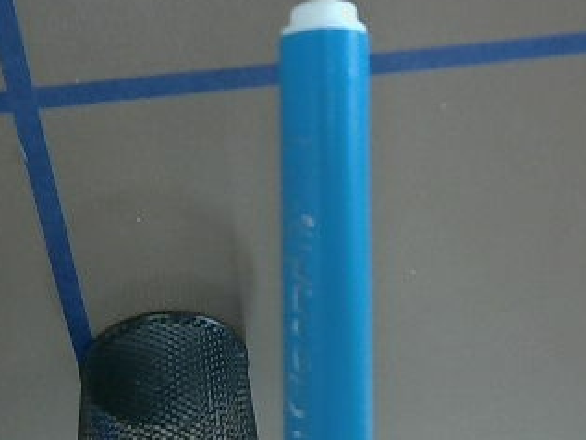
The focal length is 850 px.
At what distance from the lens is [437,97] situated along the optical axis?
32.7cm

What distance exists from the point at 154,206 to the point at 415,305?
0.137m

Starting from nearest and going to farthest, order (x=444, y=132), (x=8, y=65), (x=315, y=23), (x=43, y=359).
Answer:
(x=315, y=23) < (x=8, y=65) < (x=444, y=132) < (x=43, y=359)

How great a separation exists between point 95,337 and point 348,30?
31.5 cm

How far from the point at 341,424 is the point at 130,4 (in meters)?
0.199

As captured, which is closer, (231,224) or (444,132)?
(444,132)

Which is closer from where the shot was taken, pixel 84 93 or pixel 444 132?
pixel 84 93

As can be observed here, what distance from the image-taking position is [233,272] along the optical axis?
388 millimetres

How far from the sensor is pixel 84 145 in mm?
325

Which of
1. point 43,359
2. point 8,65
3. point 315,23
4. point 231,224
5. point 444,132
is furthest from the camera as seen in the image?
point 43,359

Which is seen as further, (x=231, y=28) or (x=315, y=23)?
(x=231, y=28)

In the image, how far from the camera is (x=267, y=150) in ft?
1.114

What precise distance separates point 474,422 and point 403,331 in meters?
0.101

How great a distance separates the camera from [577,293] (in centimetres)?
42.1

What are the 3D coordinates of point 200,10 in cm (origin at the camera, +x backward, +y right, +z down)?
(-28.8, -3.2, -7.2)

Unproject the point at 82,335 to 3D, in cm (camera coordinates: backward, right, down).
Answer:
(-40.5, -10.0, 5.5)

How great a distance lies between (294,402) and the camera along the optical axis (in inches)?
4.98

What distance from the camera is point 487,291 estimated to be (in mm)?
409

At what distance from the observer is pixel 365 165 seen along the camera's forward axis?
0.122 metres

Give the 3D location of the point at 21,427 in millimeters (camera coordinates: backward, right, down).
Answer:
(-448, -142, 108)

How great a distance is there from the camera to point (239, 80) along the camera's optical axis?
31.1 cm

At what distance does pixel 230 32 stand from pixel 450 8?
78 mm

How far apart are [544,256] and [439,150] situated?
0.292 feet
